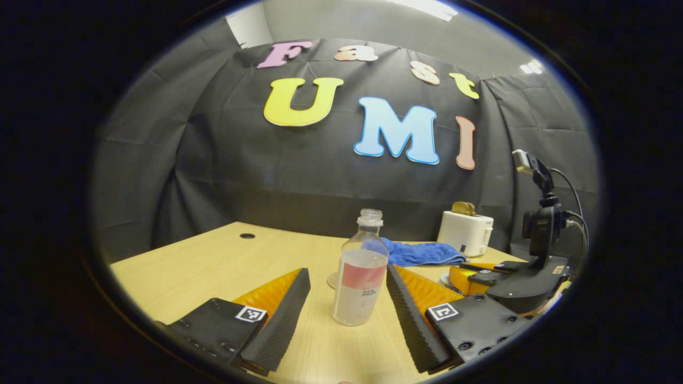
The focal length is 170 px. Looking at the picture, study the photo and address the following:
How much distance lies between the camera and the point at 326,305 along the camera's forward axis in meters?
0.246

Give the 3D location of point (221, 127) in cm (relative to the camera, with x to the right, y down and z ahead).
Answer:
(-60.3, -37.7, 62.2)

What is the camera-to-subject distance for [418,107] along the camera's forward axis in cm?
60.0

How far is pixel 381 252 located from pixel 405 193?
49.6 centimetres

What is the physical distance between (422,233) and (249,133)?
2.927ft

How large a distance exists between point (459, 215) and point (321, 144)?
620 mm

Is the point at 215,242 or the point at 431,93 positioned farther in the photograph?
the point at 431,93

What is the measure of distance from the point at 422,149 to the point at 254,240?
74.7 centimetres

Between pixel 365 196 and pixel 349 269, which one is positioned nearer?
pixel 349 269

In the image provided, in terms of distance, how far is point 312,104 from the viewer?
610 millimetres

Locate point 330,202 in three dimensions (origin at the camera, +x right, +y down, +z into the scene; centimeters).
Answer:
(-4.7, 3.5, 64.1)

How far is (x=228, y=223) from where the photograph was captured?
66.6 centimetres

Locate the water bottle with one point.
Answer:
(360, 280)

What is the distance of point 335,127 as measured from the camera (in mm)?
617

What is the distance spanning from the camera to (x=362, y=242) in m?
0.190

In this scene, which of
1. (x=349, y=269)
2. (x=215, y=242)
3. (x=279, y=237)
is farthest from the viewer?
(x=279, y=237)

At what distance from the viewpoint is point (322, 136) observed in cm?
62.2

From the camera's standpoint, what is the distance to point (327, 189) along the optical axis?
25.09 inches
